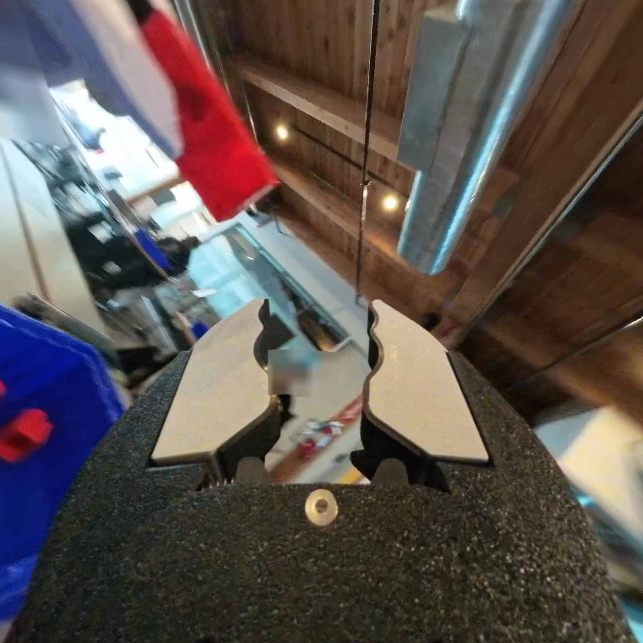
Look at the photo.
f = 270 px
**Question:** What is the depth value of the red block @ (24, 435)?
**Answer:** Roughly 29.9 cm.

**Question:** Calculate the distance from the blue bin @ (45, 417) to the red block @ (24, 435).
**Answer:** Roughly 4.3 cm.

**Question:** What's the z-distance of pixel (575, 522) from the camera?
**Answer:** Roughly 5.0 cm.

